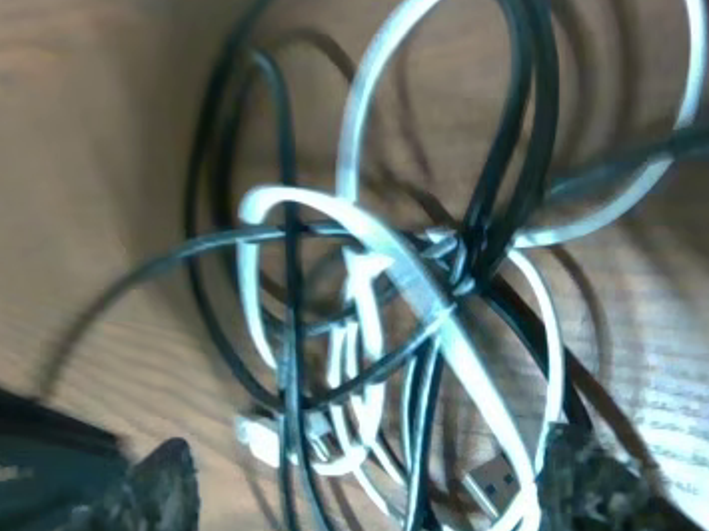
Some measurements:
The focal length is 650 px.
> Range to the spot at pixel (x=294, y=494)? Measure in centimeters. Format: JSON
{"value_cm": 21.1}
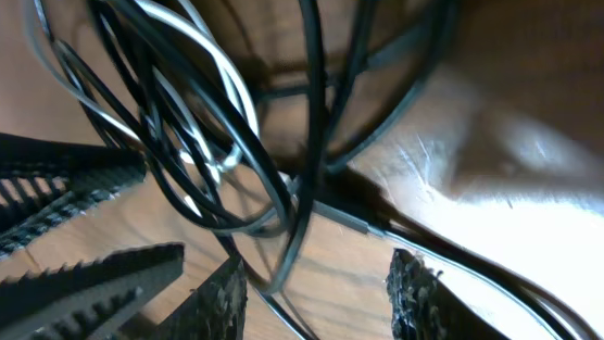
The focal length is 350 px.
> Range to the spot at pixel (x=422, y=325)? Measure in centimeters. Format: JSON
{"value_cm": 7.5}
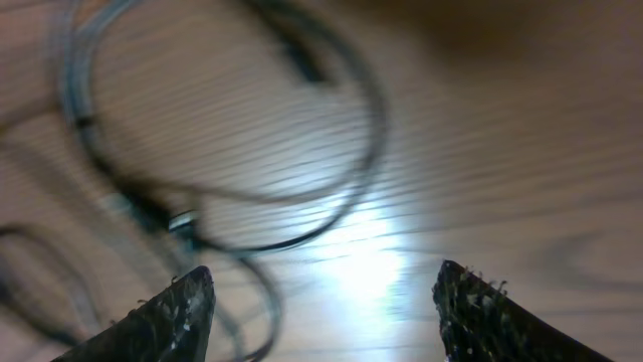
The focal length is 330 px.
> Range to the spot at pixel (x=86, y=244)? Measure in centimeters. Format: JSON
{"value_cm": 22.5}
